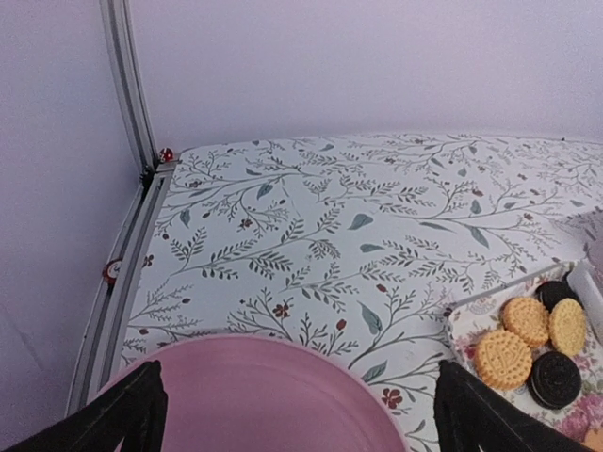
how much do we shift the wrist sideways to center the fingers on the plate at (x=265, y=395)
Estimate: 2.2 cm to the left.
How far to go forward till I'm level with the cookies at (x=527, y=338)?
It's 7.5 cm.
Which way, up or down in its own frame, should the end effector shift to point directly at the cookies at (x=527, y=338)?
It's down in the gripper's frame.
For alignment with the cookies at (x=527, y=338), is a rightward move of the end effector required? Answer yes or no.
Yes
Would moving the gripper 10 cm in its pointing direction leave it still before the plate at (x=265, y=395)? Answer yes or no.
No
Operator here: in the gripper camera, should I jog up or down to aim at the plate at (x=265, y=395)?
Down.
